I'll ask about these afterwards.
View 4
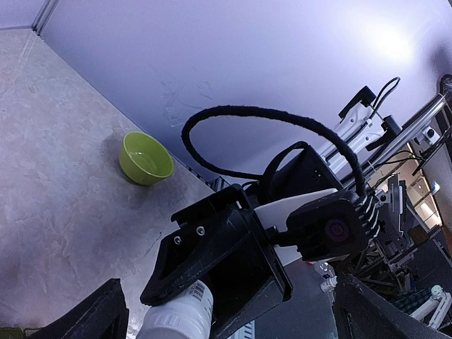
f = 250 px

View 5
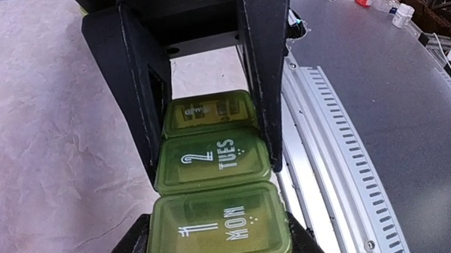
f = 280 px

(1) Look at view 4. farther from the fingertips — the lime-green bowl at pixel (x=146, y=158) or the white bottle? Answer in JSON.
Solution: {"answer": "lime-green bowl"}
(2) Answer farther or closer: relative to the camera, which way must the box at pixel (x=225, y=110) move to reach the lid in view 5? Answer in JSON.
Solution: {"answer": "closer"}
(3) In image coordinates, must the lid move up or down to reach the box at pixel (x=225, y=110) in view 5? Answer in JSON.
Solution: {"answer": "up"}
